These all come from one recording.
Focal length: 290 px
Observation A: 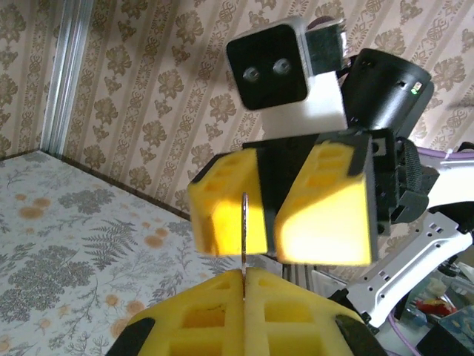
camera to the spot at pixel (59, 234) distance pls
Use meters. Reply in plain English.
The spot at pixel (59, 234) sits about 0.533 m away.
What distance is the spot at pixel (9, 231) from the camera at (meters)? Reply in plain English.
Roughly 0.493 m.
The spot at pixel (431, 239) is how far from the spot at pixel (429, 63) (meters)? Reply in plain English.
Roughly 0.411 m in a straight line.
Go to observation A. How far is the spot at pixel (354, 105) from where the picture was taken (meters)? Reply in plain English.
It's 0.212 m away.
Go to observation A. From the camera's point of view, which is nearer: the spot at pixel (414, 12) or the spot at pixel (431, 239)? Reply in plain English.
The spot at pixel (431, 239), by the look of it.
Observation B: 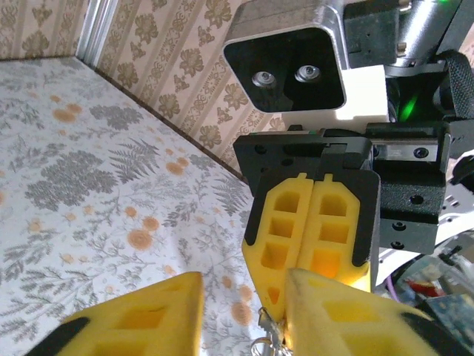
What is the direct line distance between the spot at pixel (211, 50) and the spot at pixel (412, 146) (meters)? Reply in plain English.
My estimate is 0.661 m.
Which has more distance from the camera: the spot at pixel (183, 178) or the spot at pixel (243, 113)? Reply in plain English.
That's the spot at pixel (243, 113).
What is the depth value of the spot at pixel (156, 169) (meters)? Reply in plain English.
Maybe 0.609 m.
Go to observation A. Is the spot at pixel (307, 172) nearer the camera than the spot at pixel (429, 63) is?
yes
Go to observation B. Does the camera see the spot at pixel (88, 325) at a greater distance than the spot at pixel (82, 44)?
no
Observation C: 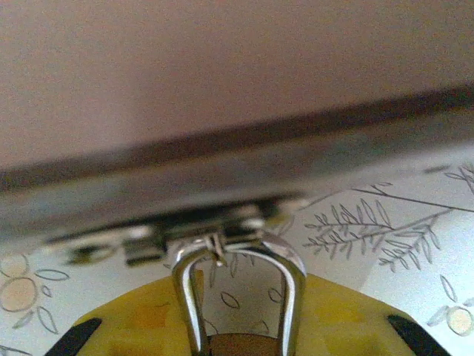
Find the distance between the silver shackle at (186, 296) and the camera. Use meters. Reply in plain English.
It's about 0.071 m away.
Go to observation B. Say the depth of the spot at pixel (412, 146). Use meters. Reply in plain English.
Maybe 0.129 m.
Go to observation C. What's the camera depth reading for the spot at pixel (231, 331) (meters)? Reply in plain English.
Depth: 0.096 m.
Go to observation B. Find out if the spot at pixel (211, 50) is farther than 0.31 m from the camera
yes
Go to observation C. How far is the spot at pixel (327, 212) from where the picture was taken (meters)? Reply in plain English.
About 0.102 m from the camera.
